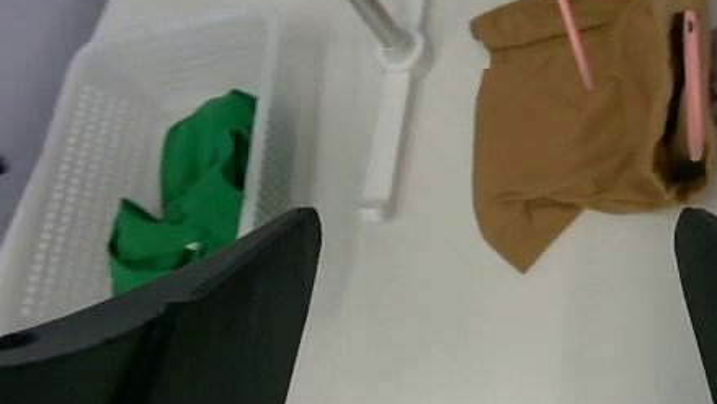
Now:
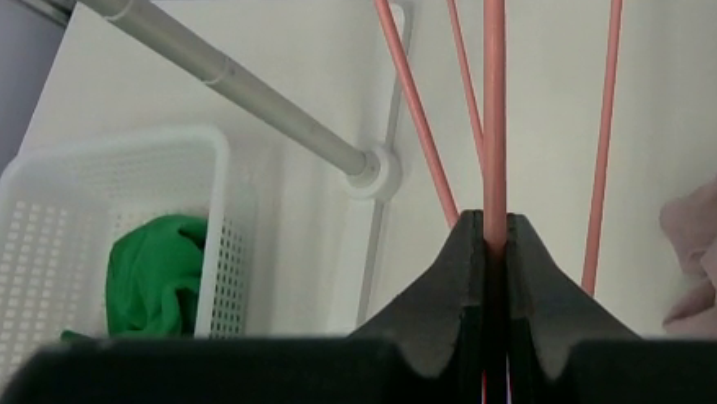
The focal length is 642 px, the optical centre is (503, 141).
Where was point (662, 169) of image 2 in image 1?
hidden
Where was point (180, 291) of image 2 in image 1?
[233, 143]
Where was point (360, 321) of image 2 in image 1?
[395, 185]
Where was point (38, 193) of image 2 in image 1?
[102, 81]
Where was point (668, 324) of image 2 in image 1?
hidden
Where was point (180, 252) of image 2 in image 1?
[234, 110]
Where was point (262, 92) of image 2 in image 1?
out of view
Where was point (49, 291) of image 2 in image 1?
[109, 171]
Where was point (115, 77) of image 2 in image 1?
[168, 0]
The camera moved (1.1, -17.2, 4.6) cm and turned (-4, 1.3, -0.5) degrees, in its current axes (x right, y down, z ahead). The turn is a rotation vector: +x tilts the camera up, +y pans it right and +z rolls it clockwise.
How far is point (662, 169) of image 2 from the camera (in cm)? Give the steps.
Match in image 1: hidden, so can't triangulate
Depth by eye ≈ 57.1 cm
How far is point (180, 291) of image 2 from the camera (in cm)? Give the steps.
Match in image 1: (233, 143)
Lens distortion: small
Corrected for the turn = (233, 143) rotated by (4, -1.3, 0.5) degrees = (215, 95)
Disparity in y = 95 - 291 = -196 px
Pixels from centre = 95 - 141 = -46 px
Depth = (focal length × move down - pixels from centre × move ahead) / disparity = (642 × (-17.2) - (-46) × 4.6) / (-196) = (-11042.4 - (-211.6)) / (-196) = -10830.8 / (-196) = 55.3 cm
